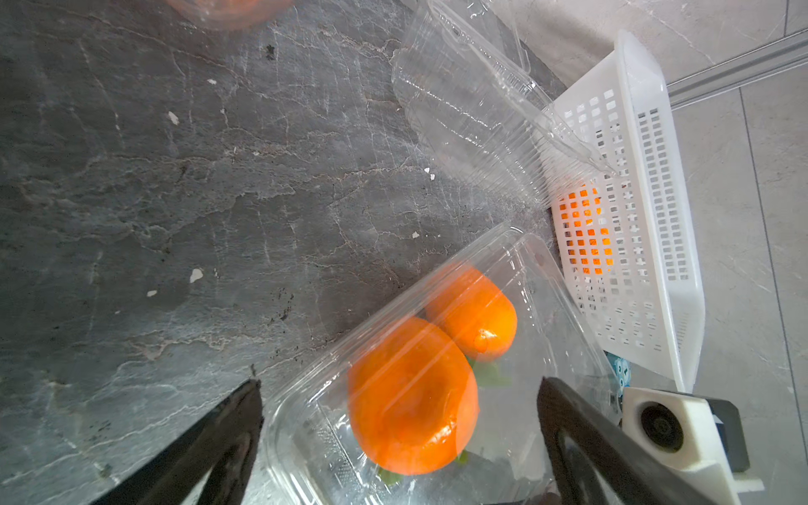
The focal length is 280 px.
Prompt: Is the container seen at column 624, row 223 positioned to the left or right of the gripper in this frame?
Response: That's right.

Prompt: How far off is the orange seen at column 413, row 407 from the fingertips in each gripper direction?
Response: Shift 0.005 meters right, 0.034 meters down and 0.021 meters forward.

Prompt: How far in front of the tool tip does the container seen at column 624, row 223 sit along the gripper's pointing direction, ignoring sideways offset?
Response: It's 0.196 meters.

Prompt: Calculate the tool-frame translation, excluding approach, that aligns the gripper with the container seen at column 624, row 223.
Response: In gripper coordinates, pointing the fingers straight at the container seen at column 624, row 223 calls for a shift of 0.220 meters right and 0.024 meters down.

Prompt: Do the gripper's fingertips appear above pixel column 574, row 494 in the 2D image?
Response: Yes.

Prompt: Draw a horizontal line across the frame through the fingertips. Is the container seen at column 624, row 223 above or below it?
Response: In the frame, the container seen at column 624, row 223 is above the fingertips.

